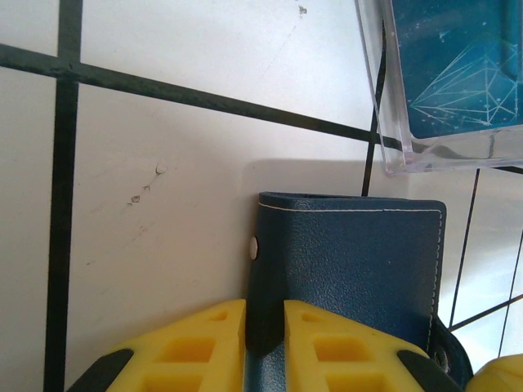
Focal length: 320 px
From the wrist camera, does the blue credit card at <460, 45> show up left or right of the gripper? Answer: Right for the blue credit card at <460, 45>.
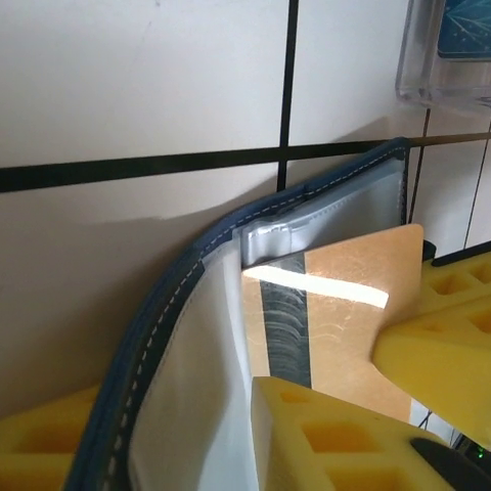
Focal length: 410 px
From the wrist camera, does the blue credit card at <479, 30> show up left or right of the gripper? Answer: Right for the blue credit card at <479, 30>.
